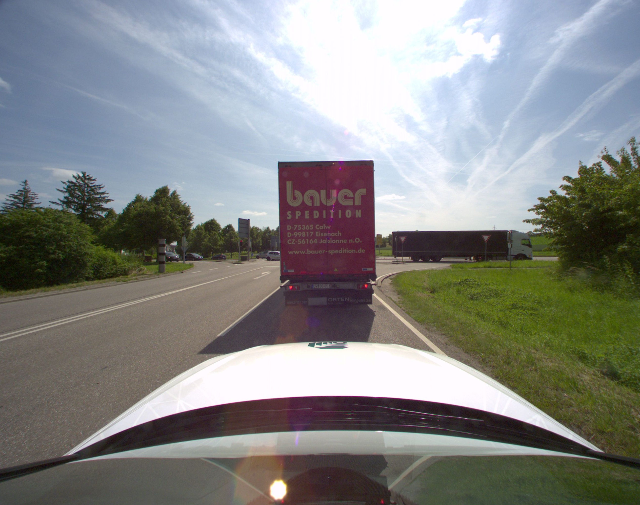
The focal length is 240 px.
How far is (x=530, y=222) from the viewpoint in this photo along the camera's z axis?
40.0 ft

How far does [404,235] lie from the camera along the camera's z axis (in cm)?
3199

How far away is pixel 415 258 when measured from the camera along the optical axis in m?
31.9

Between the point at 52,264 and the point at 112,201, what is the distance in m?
48.5

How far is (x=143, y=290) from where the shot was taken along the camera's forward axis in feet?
31.9

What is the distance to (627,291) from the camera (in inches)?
277

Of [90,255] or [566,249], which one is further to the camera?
[90,255]

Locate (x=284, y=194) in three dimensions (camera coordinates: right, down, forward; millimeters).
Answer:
(-1072, -1491, 6422)

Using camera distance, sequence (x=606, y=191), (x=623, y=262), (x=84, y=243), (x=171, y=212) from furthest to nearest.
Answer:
(x=171, y=212), (x=84, y=243), (x=623, y=262), (x=606, y=191)

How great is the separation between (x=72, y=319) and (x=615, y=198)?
1465 cm

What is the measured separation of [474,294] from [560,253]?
22.7 ft

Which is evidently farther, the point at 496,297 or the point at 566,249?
the point at 566,249

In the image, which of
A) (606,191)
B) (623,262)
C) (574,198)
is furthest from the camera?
(574,198)

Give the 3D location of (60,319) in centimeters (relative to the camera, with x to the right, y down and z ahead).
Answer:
(-622, 160, 564)

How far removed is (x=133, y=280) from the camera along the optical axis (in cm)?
1278

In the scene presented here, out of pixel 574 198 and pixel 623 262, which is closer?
pixel 623 262

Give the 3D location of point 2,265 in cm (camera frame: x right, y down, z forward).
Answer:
(-1642, 74, 1221)

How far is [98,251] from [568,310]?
2574cm

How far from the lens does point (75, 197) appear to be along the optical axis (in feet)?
152

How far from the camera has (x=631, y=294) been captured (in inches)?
273

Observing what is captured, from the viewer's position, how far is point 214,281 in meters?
12.5

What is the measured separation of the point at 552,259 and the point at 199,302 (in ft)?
51.4

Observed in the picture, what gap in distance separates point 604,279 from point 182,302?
45.3 ft
